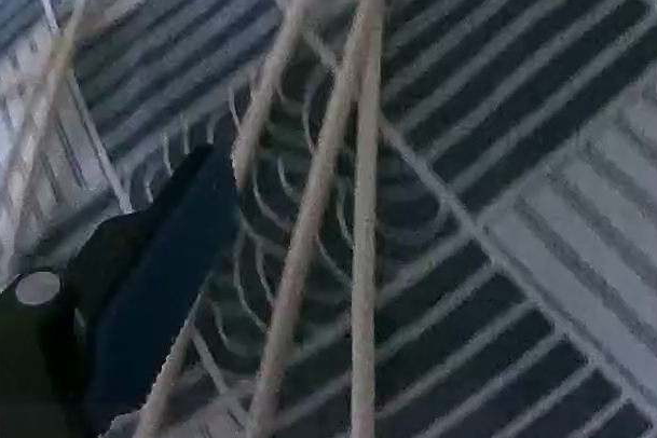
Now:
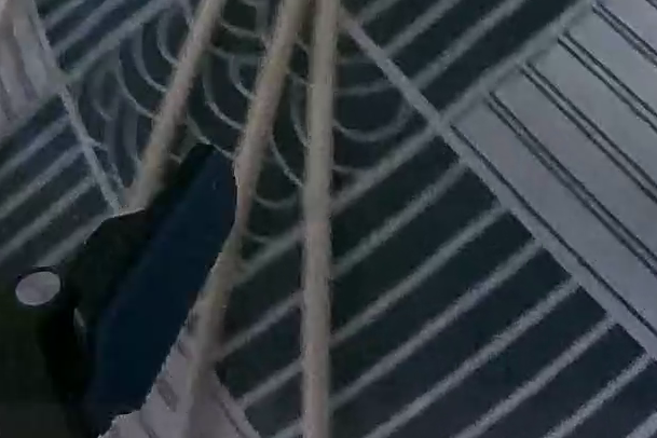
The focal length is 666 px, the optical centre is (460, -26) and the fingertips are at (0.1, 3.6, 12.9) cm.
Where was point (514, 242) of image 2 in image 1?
[539, 332]
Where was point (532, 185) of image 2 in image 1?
[555, 282]
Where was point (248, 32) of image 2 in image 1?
[294, 138]
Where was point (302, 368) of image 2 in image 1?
out of view
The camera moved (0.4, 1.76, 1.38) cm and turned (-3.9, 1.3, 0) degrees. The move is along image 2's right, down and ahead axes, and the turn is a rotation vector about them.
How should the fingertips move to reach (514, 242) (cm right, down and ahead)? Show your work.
Same point in image 1: (539, 332)
Lens distortion: too large to triangulate
Depth ≈ 12.3 cm
Right of the camera ≈ 1.1 cm
Down from the camera ≈ 5.3 cm
From the fingertips = (right, down, depth) - fingertips = (1.1, 5.3, 12.3) - (0.1, 3.6, 12.9) = (1.0, 1.7, -0.6) cm
Between the fingers? maybe
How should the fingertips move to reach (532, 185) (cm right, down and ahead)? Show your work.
Same point in image 1: (555, 282)
Lens distortion: too large to triangulate
Depth ≈ 12.8 cm
Right of the camera = (x - centre x) * depth / focal length = (532 - 460) * 12.8 / 666 = 1.4 cm
Down from the camera = (y - centre y) * depth / focal length = (185 - (-26)) * 12.8 / 666 = 4.1 cm
From the fingertips = (right, down, depth) - fingertips = (1.4, 4.1, 12.8) - (0.1, 3.6, 12.9) = (1.3, 0.5, -0.1) cm
Between the fingers? yes
